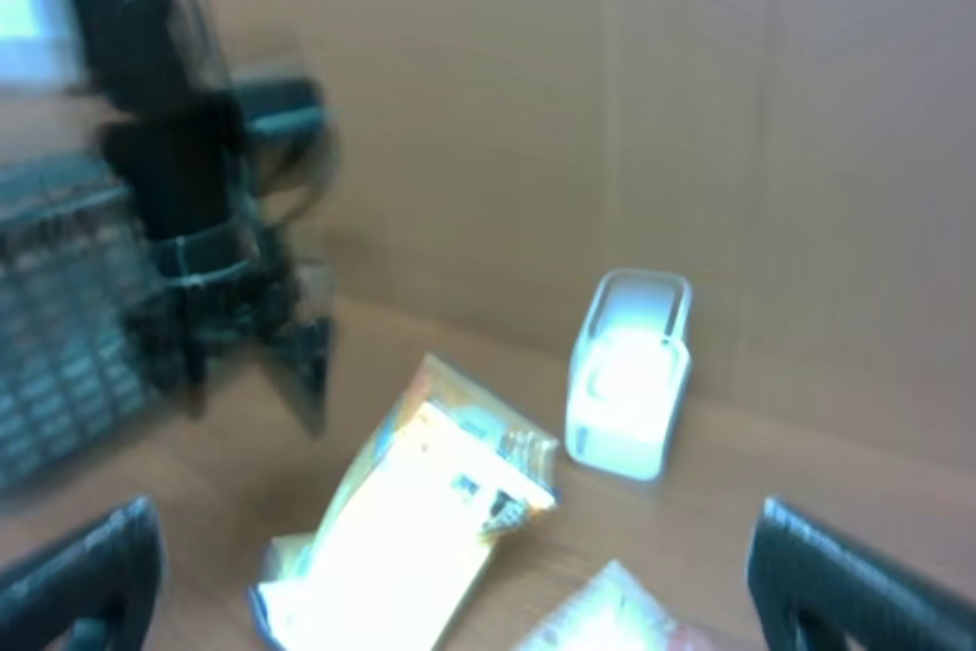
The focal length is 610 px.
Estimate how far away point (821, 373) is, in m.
0.56
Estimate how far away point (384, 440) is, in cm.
47.1
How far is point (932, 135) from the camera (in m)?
0.45
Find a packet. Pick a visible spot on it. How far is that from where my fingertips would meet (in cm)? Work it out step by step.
Where the fingertips would meet: pixel (451, 534), depth ≈ 9.5 cm
Packet: pixel (447, 481), depth ≈ 44.8 cm
Forward = object depth - fingertip depth = 44.8 - 9.5 = 35.3 cm
Right of the fingertips ≈ -0.4 cm
Down from the fingertips ≈ 9.1 cm
Straight-line distance = √(forward² + right² + down²) = √(35.3² + (-0.4)² + 9.1²) = 36.5 cm
